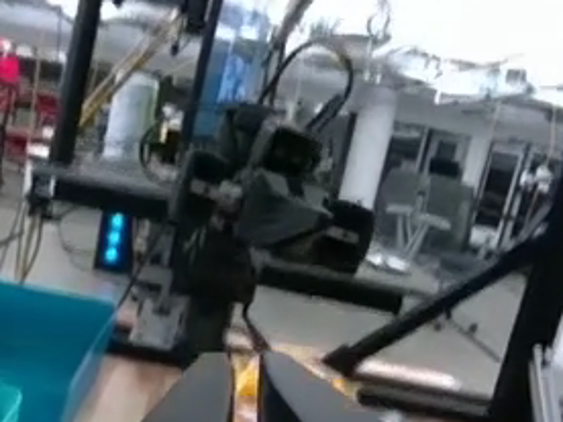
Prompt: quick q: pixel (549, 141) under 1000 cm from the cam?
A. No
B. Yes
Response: B

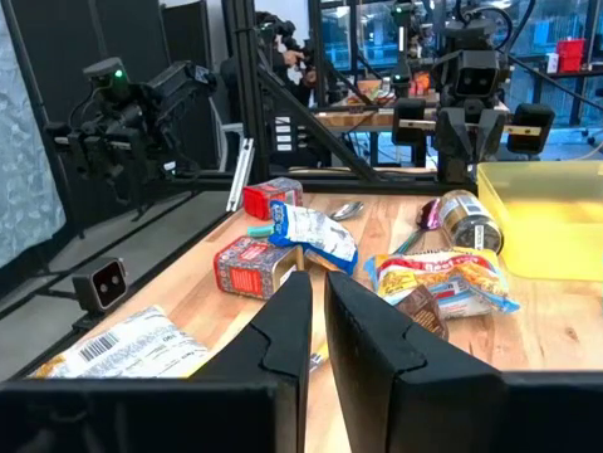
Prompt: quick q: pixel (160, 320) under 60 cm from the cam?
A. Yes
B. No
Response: A

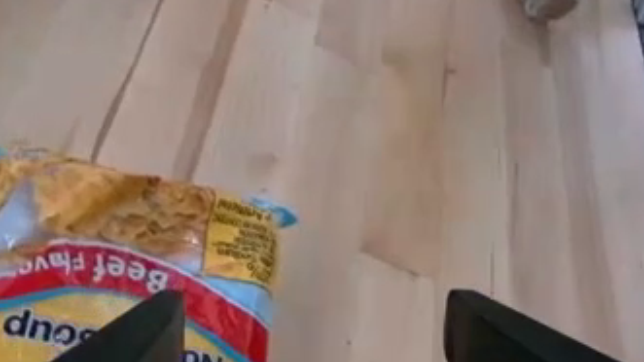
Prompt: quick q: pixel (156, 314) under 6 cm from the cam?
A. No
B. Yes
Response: A

